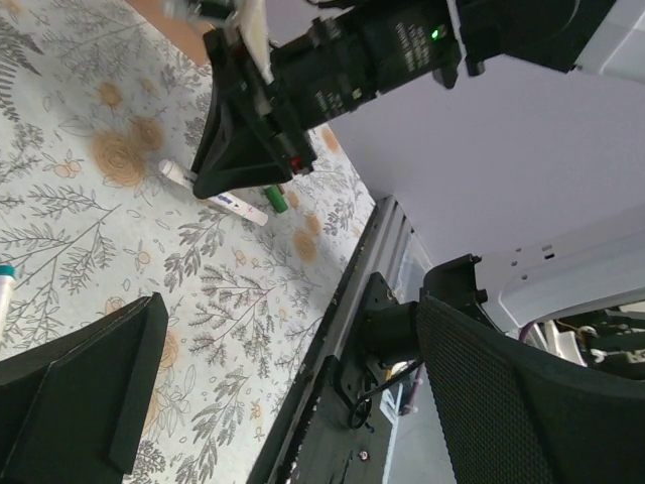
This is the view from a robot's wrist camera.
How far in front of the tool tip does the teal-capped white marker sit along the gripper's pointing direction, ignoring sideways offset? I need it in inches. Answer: 2.0in.
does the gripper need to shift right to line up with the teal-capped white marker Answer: Nope.
